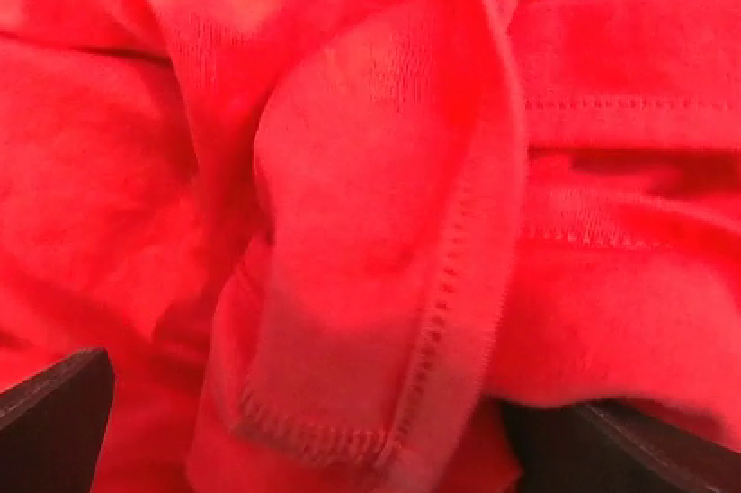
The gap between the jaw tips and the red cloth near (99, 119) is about 7.3 cm.
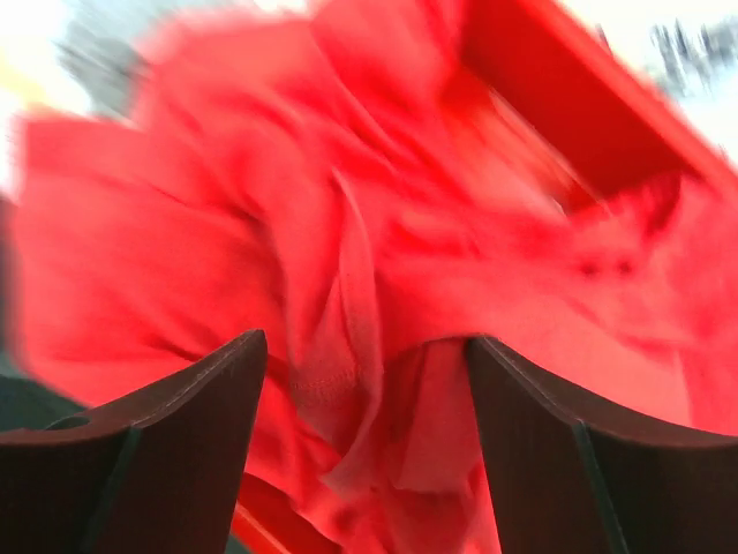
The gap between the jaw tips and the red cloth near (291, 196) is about 8.9 cm.
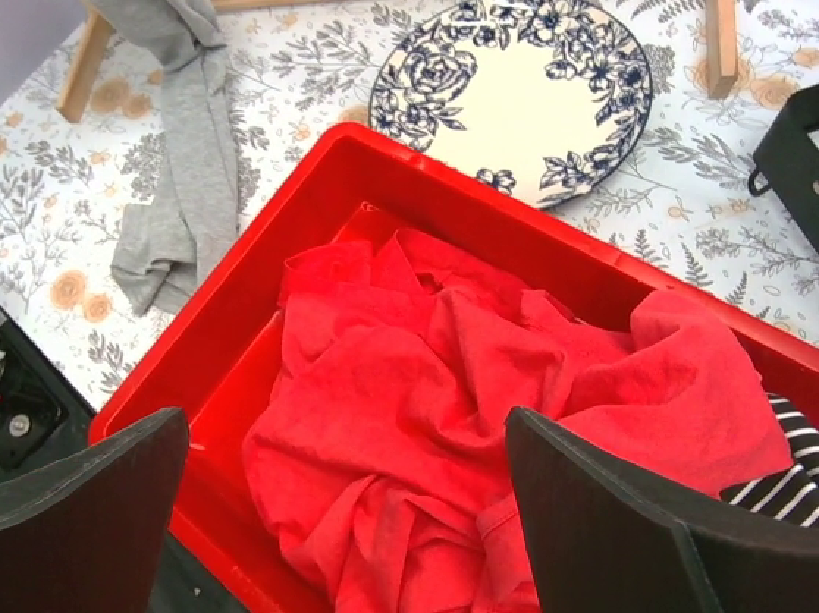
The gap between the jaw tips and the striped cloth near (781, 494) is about 23.4 cm.
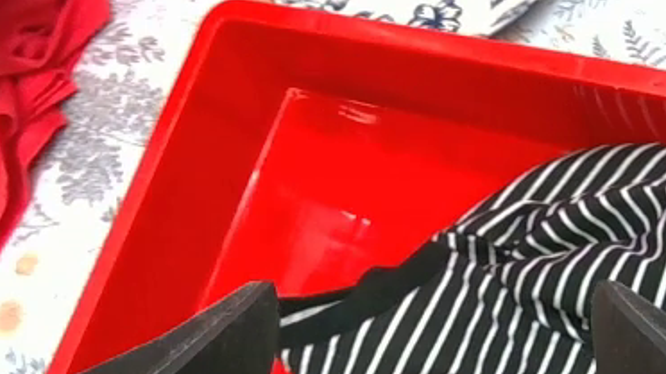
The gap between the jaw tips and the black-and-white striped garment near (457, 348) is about 13.2 cm.
